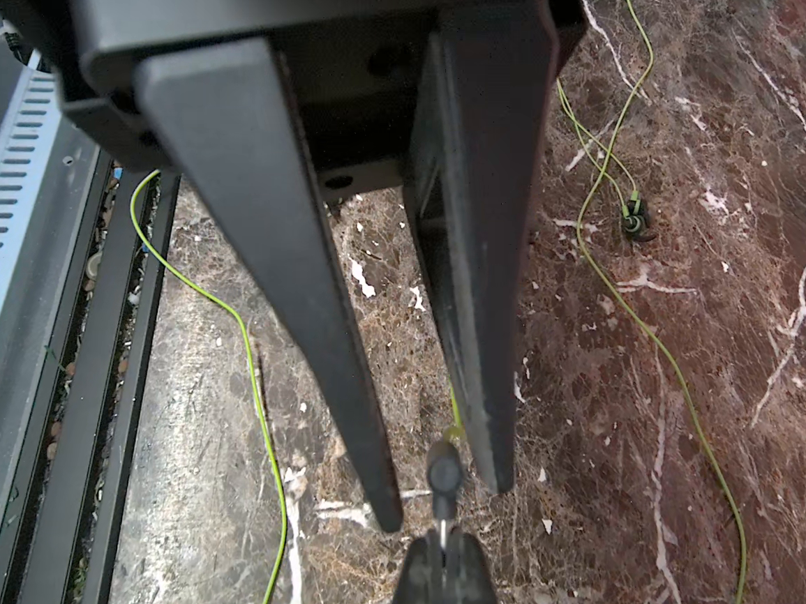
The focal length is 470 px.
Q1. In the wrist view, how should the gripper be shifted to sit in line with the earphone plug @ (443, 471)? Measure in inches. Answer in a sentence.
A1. Move 0.0 inches to the right and 0.8 inches up to align with the earphone plug @ (443, 471).

